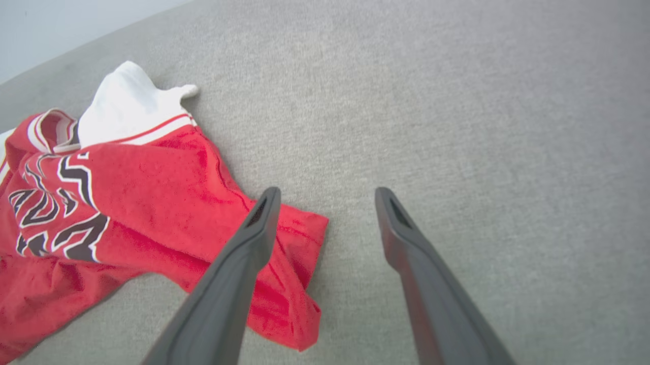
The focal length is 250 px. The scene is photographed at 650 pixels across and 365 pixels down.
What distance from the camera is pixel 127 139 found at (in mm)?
200

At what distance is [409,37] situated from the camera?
214mm

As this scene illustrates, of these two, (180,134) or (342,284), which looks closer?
(342,284)

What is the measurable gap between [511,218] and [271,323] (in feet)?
0.504

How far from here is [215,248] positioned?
154 millimetres

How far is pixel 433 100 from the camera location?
0.184 metres

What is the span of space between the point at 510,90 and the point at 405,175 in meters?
0.101

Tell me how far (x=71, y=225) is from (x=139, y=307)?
83mm

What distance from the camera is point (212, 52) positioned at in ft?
0.866

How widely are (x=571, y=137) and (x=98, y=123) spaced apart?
362mm

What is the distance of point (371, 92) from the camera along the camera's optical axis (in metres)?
0.196

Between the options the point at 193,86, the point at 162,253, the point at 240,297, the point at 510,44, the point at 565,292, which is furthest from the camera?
the point at 193,86

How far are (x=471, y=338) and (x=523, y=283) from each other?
0.353 ft

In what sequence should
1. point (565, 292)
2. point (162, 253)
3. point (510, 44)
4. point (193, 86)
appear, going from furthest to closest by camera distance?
point (193, 86) > point (510, 44) > point (162, 253) > point (565, 292)

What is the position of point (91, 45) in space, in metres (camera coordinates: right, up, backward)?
(-0.375, 0.218, -0.377)

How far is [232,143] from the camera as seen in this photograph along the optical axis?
0.663 feet

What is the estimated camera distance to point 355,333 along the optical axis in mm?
139

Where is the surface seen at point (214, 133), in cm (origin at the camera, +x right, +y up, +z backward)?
(-9.4, 4.0, -21.0)

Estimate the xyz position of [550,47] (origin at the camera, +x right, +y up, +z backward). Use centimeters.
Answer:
(17.7, 10.4, -18.3)

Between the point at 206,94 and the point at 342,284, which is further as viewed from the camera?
the point at 206,94

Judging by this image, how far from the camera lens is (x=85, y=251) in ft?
0.506

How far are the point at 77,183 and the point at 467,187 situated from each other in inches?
10.10

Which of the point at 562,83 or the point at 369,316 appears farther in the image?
the point at 562,83
